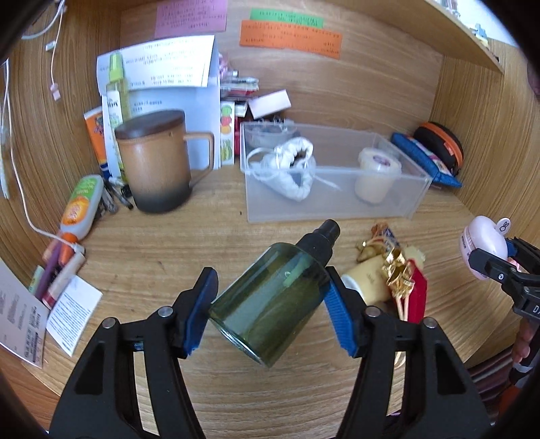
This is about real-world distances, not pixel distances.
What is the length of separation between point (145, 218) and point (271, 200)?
16.2 cm

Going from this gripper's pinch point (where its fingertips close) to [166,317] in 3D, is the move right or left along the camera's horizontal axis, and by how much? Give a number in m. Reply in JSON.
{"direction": "left", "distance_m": 0.040}

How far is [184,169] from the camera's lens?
0.759 ft

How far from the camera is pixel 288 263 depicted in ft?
0.302

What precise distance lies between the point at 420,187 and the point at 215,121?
1.033ft

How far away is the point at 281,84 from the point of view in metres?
0.362

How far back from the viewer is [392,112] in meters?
0.412

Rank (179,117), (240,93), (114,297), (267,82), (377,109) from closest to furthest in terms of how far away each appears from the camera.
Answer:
(114,297) < (179,117) < (240,93) < (267,82) < (377,109)

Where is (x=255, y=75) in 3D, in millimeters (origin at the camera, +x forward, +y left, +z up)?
(343, 31, 287)

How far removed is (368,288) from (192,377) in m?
0.160

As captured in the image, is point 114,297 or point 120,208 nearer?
point 114,297

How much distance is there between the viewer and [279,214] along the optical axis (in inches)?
9.40

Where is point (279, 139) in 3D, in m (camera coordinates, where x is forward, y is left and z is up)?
(0.335, -0.015, 0.134)

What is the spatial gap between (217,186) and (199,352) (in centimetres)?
22.3

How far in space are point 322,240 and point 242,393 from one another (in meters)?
0.123

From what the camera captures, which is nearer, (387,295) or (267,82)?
(387,295)

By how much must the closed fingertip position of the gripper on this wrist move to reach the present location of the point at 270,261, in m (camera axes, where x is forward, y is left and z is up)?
(-0.036, 0.000, 0.015)

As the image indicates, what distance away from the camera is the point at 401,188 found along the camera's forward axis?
22.9 cm

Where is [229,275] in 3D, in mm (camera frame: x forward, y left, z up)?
(188, 38, -53)

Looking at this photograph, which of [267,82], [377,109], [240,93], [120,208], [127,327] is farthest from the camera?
[377,109]

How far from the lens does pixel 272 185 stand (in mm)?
207

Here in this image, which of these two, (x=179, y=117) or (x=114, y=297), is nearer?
(x=114, y=297)

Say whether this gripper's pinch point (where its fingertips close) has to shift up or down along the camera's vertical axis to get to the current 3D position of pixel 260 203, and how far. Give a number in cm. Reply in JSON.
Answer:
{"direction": "up", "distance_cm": 5.1}

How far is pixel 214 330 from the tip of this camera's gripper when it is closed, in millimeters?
72

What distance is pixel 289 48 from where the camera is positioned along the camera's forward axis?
0.309 metres

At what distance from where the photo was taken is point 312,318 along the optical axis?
16.0 cm

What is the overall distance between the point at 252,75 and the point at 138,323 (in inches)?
16.97
